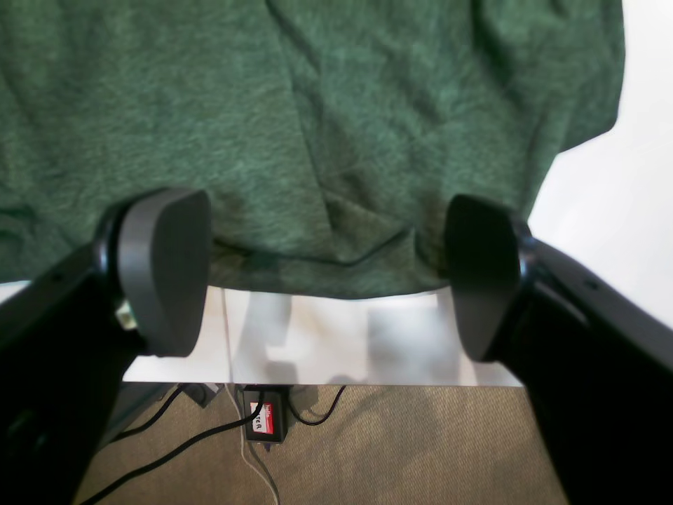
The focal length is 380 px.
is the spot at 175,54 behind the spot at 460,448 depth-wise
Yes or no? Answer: No.
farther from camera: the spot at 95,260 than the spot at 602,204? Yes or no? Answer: No.
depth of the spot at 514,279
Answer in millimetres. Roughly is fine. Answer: ~75 mm.
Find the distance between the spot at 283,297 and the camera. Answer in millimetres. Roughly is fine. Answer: ~173 mm.
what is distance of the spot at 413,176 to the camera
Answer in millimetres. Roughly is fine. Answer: ~154 mm.
